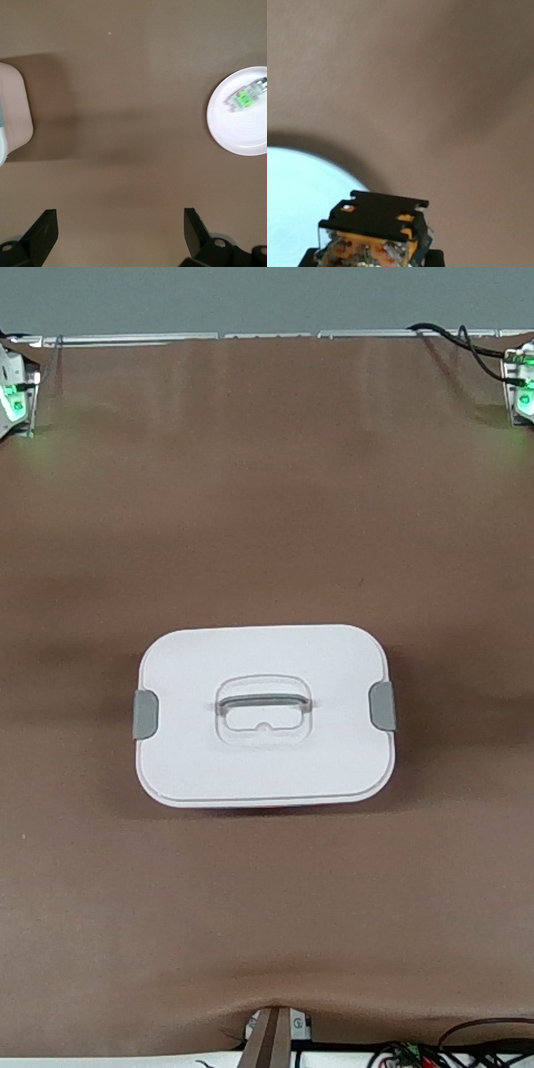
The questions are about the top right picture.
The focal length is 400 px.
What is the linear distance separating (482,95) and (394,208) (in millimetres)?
158

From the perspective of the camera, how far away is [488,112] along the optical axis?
0.28m

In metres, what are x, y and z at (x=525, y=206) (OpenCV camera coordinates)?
(0.097, 0.057, 0.311)

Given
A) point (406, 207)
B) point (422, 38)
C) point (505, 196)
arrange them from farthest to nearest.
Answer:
point (505, 196) → point (422, 38) → point (406, 207)

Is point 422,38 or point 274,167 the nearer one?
point 422,38

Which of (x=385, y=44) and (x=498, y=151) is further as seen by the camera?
(x=498, y=151)

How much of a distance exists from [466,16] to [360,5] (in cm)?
6.8

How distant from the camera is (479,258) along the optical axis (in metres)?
0.33

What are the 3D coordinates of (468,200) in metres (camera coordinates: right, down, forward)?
(0.053, 0.052, 0.310)

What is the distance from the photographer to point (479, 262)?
1.092 ft

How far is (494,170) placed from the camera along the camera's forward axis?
0.30 meters

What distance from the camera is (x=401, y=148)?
0.29m

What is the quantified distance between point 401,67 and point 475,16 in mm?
58

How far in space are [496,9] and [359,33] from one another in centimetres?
8.9

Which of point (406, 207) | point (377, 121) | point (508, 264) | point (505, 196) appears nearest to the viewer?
point (406, 207)

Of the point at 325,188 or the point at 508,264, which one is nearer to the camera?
the point at 325,188

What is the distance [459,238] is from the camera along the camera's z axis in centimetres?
32.4

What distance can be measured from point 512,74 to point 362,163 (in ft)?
0.41

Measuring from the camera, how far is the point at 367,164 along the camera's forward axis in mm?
299

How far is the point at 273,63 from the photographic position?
0.27 metres

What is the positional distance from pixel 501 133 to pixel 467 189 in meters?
0.05

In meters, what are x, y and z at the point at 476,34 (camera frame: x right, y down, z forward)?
(0.050, -0.065, 0.261)

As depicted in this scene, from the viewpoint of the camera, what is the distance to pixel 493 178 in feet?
0.99
